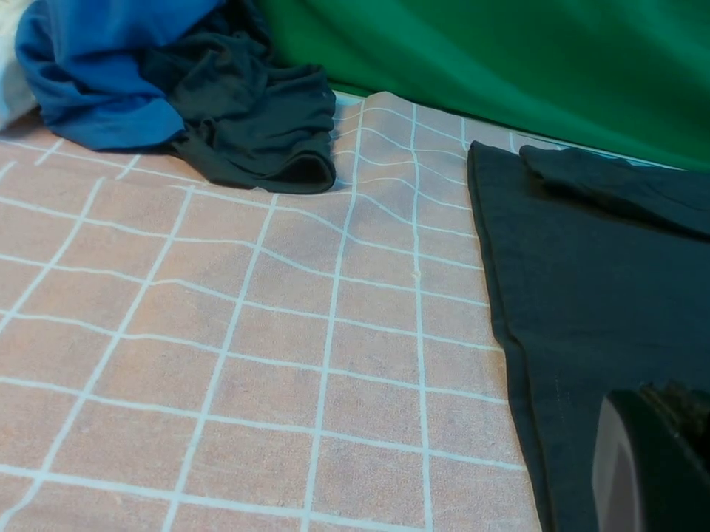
Which has the lower depth value, the spot at (100, 463) or the spot at (703, 72)? Format: JSON

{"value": "spot at (100, 463)"}

Tell me if the spot at (523, 154) is nearer to the camera than 10 inches. Format: JSON

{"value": false}

Is it the spot at (210, 326) or the spot at (495, 70) that's closer to the camera? Format: JSON

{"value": "spot at (210, 326)"}

how far between the spot at (532, 257) and the spot at (97, 278)
[inches] No need to be exact. Format: JSON

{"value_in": 10}

The spot at (532, 257) — depth? [inches] No need to be exact. Format: JSON

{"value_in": 17}

How far into the scene is the spot at (97, 278), counting from the camera? [inches] No need to be exact. Format: JSON

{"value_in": 13}

Can you estimate how far the spot at (523, 154) is from the spot at (495, 70)? [inches] No need to be exact. Format: JSON

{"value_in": 4}

